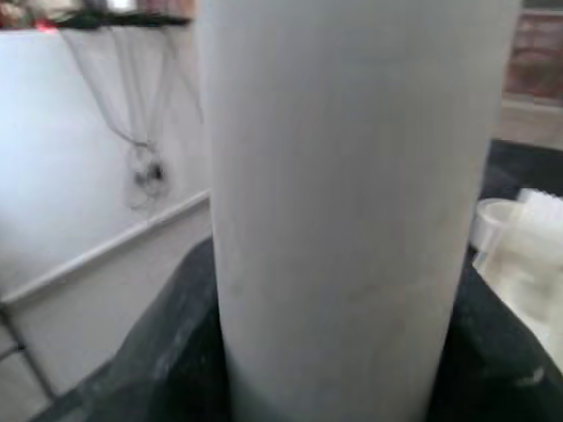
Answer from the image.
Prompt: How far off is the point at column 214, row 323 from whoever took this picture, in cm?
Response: Roughly 6.1 centimetres

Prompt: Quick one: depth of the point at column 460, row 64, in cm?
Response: Roughly 4.6 centimetres

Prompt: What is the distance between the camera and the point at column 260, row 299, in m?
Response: Roughly 0.054 metres

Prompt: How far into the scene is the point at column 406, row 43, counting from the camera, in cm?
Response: Roughly 4.4 centimetres

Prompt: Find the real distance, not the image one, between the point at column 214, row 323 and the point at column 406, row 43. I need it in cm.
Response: Roughly 4.6 centimetres

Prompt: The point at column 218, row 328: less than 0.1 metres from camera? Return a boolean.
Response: True

